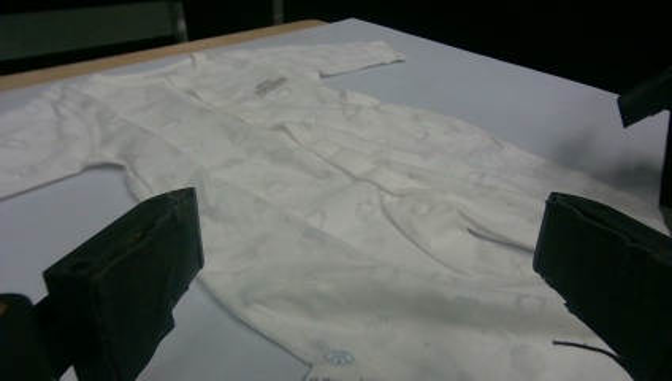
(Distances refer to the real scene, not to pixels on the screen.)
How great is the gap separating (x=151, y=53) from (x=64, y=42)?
1.453m

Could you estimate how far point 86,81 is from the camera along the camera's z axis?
0.350m

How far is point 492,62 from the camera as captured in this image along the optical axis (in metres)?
0.507

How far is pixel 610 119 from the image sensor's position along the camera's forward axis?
384mm

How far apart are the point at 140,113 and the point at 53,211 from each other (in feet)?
0.414

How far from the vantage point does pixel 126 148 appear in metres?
0.264

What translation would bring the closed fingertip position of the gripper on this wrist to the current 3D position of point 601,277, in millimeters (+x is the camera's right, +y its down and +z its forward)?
(44, 10, -44)

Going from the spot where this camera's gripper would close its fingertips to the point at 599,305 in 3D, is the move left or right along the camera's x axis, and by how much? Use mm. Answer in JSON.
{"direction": "right", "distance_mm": 45}

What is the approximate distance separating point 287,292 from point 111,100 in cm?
27.3

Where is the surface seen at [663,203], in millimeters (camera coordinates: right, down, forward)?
(254, 10, 266)

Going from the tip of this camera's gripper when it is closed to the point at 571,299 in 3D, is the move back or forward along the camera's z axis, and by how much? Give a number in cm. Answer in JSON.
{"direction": "back", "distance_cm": 3.6}

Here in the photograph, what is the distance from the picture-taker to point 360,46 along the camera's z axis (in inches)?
20.07

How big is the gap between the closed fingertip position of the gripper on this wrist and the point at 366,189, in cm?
13.9

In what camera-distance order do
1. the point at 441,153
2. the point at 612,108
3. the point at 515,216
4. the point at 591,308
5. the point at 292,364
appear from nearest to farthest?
the point at 591,308 < the point at 292,364 < the point at 515,216 < the point at 441,153 < the point at 612,108

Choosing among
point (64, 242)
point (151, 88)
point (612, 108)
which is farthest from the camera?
point (612, 108)

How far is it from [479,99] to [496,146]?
0.108 meters

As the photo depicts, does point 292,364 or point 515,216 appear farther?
point 515,216

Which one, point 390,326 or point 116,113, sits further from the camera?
point 116,113

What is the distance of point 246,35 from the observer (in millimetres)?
581

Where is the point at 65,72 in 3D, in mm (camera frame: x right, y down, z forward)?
(-327, -143, 412)

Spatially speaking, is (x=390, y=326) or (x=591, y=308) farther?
(x=390, y=326)

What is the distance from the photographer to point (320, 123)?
1.048 feet

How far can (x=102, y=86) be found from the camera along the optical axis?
0.344 metres

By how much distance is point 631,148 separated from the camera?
335 mm

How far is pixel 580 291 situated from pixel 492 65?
50.1 centimetres

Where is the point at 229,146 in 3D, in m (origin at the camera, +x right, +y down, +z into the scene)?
(-0.086, -0.035, 0.275)

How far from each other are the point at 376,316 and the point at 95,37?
6.379 ft
